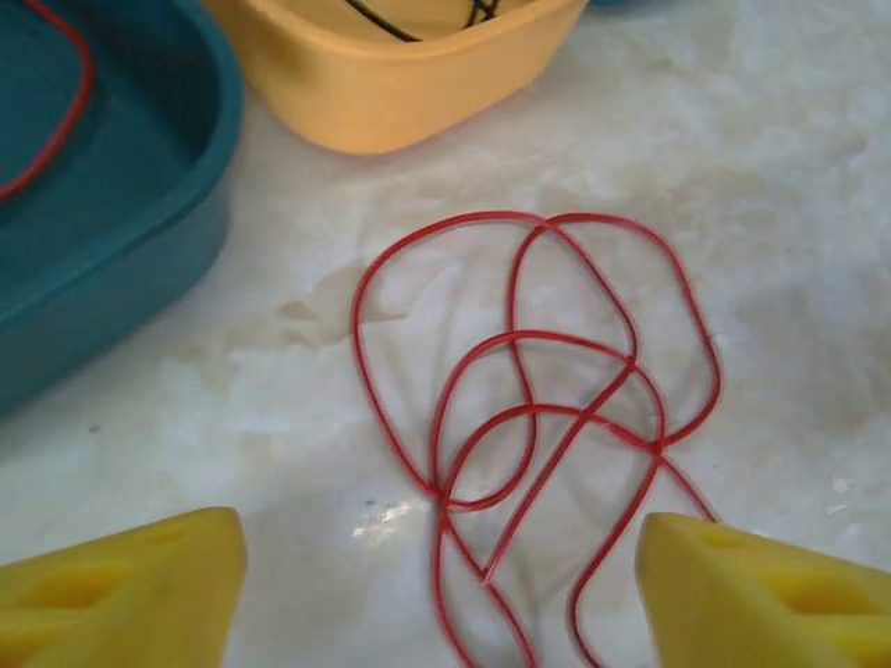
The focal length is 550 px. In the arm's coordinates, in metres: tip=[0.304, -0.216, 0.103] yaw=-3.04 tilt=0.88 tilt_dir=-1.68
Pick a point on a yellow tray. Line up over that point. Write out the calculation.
Yellow tray: pixel (359, 91)
Going straight down, the gripper lands at: (372, 553)
Gap right in the picture ~ -0.018 m
Gap up in the picture ~ 0.136 m
Picture right, in the arm's axes = (cos(yaw), sin(yaw)) = (cos(-3.04), sin(-3.04)) = (-0.995, -0.101)
Picture up, in the arm's axes = (-sin(yaw), cos(yaw)) = (0.101, -0.995)
Move = gap right * picture right + gap up * picture up = -0.018 * (-0.995, -0.101) + 0.136 * (0.101, -0.995) = (0.032, -0.134) m
Target = tip + move = (0.304, -0.216) + (0.032, -0.134) = (0.336, -0.350) m
Distance to move = sqrt(0.032**2 + (-0.134)**2) = 0.138 m
Already lined up (within 0.02 m)? 0.138 >= 0.02, so no
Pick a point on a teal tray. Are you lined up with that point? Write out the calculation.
Teal tray: pixel (100, 284)
Going straight down, the gripper lands at: (372, 553)
Gap right in the picture ~ -0.072 m
Gap up in the picture ~ 0.053 m
Picture right, in the arm's axes = (cos(yaw), sin(yaw)) = (cos(-3.04), sin(-3.04)) = (-0.995, -0.101)
Picture up, in the arm's axes = (-sin(yaw), cos(yaw)) = (0.101, -0.995)
Move = gap right * picture right + gap up * picture up = -0.072 * (-0.995, -0.101) + 0.053 * (0.101, -0.995) = (0.077, -0.045) m
Target = tip + move = (0.304, -0.216) + (0.077, -0.045) = (0.381, -0.261) m
Distance to move = sqrt(0.077**2 + (-0.045)**2) = 0.089 m
Lined up (within 0.02 m)? 0.089 >= 0.02, so no
